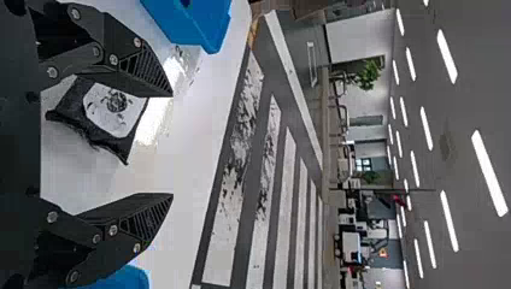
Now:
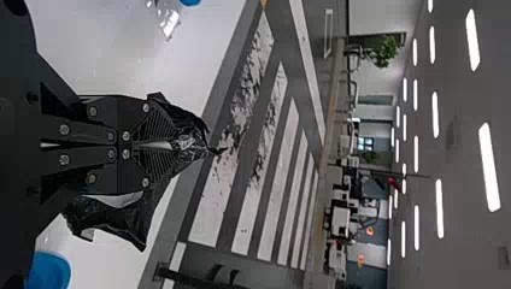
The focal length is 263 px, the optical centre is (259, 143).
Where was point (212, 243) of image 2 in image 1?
[226, 283]
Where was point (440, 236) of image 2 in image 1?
[456, 250]
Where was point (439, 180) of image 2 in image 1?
[442, 191]
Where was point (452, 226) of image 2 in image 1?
[465, 238]
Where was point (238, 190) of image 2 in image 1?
[246, 225]
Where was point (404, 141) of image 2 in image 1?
[401, 157]
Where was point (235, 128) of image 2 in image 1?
[237, 162]
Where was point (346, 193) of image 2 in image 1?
[352, 216]
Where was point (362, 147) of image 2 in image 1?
[360, 168]
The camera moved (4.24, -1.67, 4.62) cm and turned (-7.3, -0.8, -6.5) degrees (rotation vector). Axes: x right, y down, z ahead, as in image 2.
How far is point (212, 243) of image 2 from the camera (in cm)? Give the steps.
Same point in image 1: (226, 283)
Lens distortion: small
With the camera's turn undone = (226, 283) rotated by (7.3, 0.8, 6.5) degrees = (219, 238)
Disparity in x = 219 - 212 = 7 px, too small to triangulate
Depth ≈ 204.8 cm
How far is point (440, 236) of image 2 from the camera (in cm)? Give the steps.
Same point in image 1: (456, 250)
Lens distortion: small
With the camera's turn undone = (456, 250) rotated by (7.3, 0.8, 6.5) degrees = (441, 234)
Disparity in y = 234 - 236 = -2 px, too small to triangulate
Depth ≈ 538.1 cm
